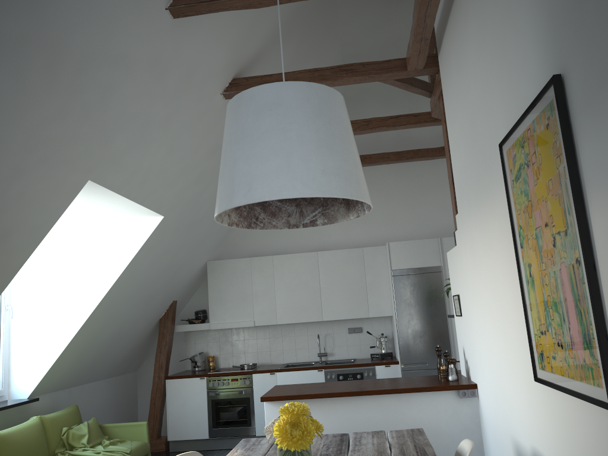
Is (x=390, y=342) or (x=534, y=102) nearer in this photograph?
(x=534, y=102)

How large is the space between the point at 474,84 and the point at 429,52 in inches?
80.7

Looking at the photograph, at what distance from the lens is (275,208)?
2.65 meters

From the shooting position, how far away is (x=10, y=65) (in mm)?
2618

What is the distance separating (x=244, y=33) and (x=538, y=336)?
3.26 m

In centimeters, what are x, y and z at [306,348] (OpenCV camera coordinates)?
(4, 165, 722)

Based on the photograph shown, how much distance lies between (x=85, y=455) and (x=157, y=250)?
2.00m

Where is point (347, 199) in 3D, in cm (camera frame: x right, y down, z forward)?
(21, -14, 254)

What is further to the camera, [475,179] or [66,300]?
[66,300]

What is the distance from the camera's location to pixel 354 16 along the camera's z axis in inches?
231

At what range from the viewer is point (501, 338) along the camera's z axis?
10.4 feet

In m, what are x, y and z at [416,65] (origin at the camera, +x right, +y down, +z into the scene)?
(0.93, -1.34, 4.34)

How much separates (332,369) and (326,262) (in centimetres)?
137

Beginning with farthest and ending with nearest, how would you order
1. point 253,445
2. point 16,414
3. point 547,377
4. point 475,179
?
point 16,414
point 475,179
point 253,445
point 547,377

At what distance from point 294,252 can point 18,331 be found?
359 cm

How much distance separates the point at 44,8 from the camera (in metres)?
2.58

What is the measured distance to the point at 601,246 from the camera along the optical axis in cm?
175

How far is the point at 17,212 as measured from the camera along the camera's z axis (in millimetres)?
3315

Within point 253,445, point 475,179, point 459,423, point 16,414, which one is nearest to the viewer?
point 253,445

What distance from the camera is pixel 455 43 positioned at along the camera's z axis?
3650 millimetres

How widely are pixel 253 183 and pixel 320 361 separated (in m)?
5.39

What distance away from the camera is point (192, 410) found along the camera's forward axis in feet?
21.4

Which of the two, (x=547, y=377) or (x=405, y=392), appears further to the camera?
(x=405, y=392)
